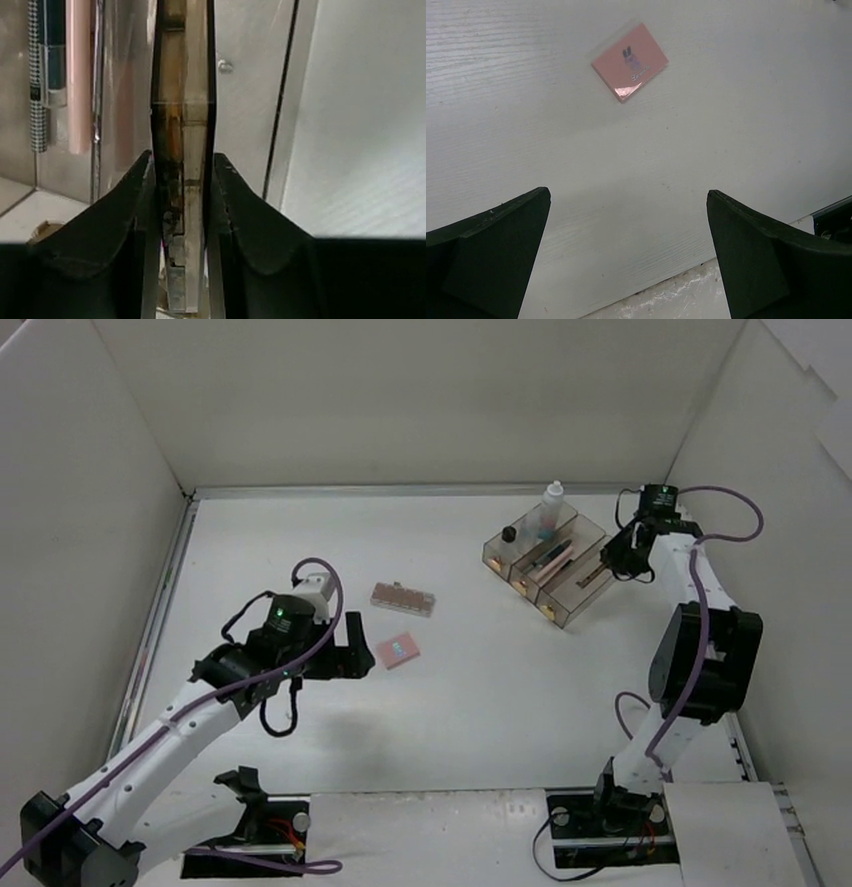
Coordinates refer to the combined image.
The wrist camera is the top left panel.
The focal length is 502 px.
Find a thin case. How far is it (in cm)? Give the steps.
Location: (183, 44)
Endpoints: (151, 133), (214, 133)
Apparent size = 214 - 151 = 63 px
Real size ≈ 1.4 cm
Distance = focal length * real size / apparent size = 502 * 1.4 / 63 = 11.2 cm
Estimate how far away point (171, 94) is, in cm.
10.3
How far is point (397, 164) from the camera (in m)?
0.235
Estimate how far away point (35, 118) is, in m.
0.299
